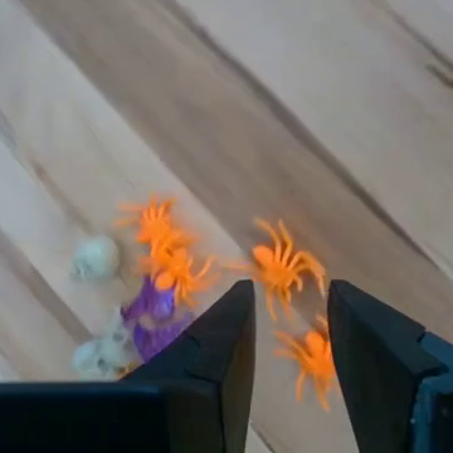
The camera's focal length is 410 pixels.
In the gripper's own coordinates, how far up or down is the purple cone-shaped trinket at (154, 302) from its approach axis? 26mm down.
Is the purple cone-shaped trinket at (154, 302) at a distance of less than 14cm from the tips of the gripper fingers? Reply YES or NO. YES
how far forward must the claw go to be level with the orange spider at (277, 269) 25mm forward.
